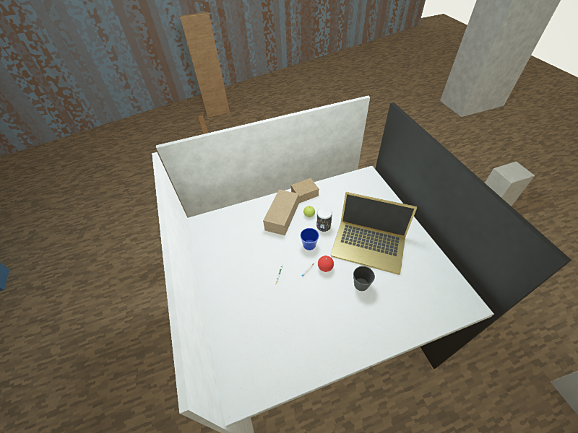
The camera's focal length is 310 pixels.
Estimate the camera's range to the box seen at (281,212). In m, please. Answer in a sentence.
I'd say 1.52 m.
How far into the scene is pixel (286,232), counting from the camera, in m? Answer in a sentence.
Pixel (286,232) sits about 1.54 m away.
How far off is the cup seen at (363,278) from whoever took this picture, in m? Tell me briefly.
1.35 m from the camera.
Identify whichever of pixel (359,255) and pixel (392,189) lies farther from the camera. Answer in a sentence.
Pixel (392,189) is deeper.
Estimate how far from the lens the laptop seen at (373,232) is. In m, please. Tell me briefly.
1.50 m from the camera.
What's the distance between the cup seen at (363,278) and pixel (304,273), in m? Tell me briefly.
Around 0.26 m, point to point.
